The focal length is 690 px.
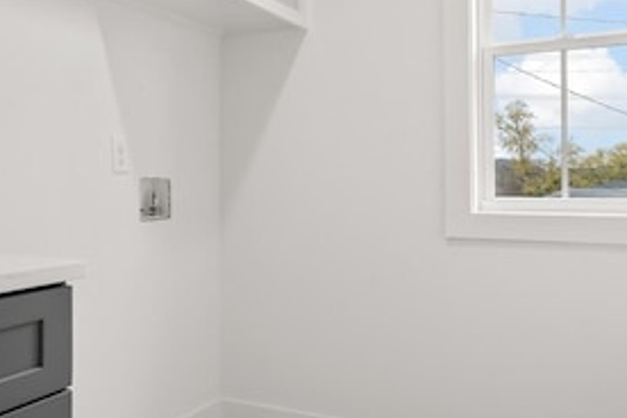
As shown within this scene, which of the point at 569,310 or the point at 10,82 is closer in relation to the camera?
the point at 10,82

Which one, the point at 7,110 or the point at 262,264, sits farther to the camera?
the point at 262,264

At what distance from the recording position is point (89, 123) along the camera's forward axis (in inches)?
84.1

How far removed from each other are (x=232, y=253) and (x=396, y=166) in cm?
78

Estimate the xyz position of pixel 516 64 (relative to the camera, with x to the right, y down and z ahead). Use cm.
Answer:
(71, -52, 252)

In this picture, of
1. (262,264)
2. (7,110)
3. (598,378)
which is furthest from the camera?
(262,264)

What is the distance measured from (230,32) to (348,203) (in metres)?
0.85

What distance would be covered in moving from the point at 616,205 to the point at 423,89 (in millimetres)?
740

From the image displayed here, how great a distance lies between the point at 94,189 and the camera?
2.16 m

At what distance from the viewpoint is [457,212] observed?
97.2 inches

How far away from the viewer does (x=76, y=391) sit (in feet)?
6.85

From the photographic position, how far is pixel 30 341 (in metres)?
1.10

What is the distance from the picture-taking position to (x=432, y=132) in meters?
2.50

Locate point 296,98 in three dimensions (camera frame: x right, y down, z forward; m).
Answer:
(-0.08, -0.44, 2.70)

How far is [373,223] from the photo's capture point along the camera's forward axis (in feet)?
8.55

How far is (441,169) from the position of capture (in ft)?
8.18

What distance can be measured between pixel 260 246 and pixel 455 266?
0.77m

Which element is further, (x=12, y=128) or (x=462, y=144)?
(x=462, y=144)

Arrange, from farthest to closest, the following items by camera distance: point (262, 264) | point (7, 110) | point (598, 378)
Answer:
point (262, 264), point (598, 378), point (7, 110)

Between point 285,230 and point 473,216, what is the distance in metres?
0.73

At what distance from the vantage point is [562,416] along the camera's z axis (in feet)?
7.81

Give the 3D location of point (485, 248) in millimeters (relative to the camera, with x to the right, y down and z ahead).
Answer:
(581, 133, 2459)

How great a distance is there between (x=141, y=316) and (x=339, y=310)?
29.6 inches
